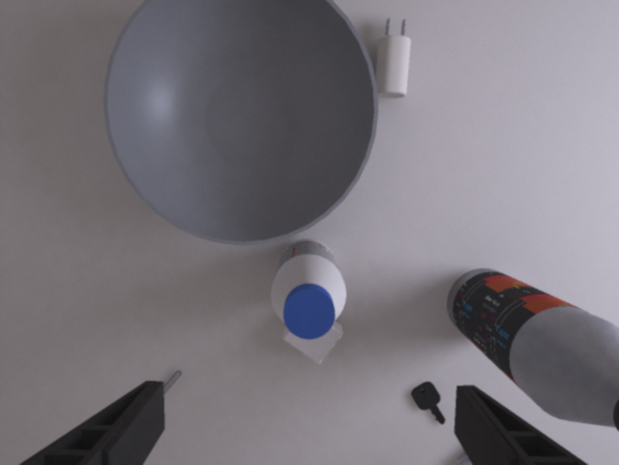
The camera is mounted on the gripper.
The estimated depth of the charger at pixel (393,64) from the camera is 32.0 centimetres.
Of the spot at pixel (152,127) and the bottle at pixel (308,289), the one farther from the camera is the spot at pixel (152,127).
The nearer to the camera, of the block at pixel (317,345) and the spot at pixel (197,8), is the spot at pixel (197,8).
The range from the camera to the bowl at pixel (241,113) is 34.1 centimetres.
